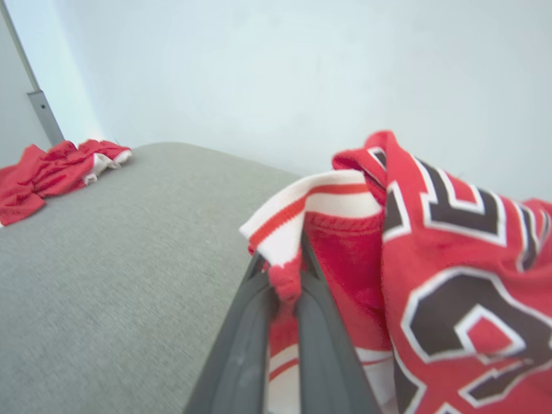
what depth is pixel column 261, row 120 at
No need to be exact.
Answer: approx. 24 in
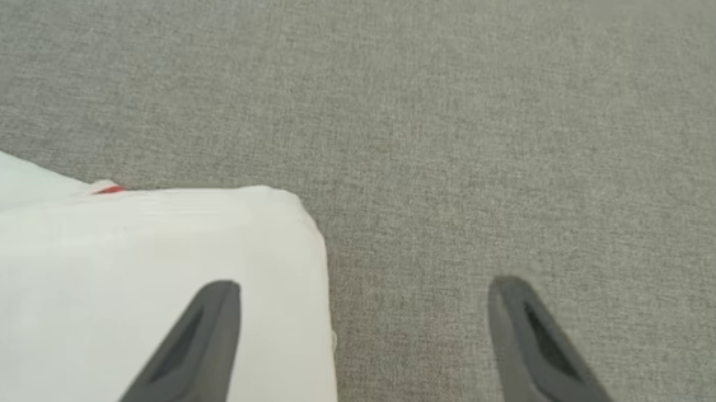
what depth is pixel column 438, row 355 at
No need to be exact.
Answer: approx. 8 in
